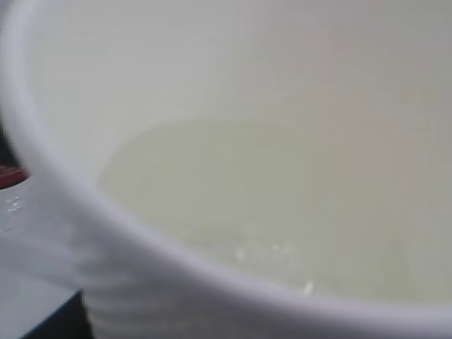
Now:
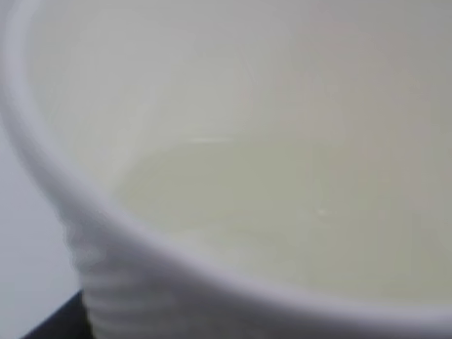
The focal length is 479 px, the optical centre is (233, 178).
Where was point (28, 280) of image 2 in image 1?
out of view
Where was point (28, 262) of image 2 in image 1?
out of view
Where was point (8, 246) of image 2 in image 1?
out of view
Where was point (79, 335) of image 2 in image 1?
on the gripper
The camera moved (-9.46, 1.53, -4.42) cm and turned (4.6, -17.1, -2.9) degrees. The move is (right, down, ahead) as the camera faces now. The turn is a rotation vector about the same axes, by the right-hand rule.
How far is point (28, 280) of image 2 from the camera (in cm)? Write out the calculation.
Match in image 1: out of view, so can't triangulate
Depth by eye ≈ 25.9 cm
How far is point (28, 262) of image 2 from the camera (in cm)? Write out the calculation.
Match in image 1: out of view, so can't triangulate
Depth by eye ≈ 27.0 cm
